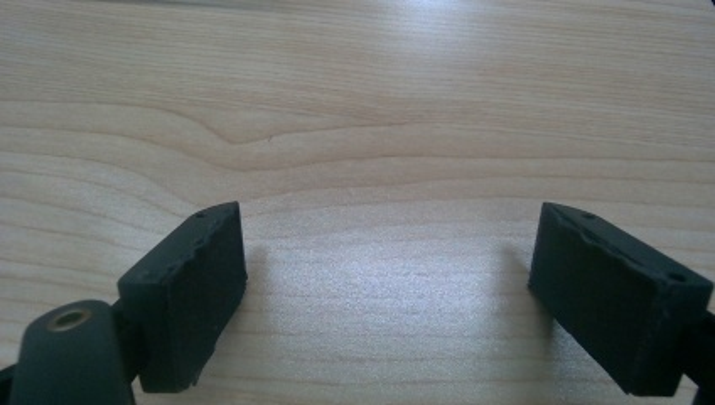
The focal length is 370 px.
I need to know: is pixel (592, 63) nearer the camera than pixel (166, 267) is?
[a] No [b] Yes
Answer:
a
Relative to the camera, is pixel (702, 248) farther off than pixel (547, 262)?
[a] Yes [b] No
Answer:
a
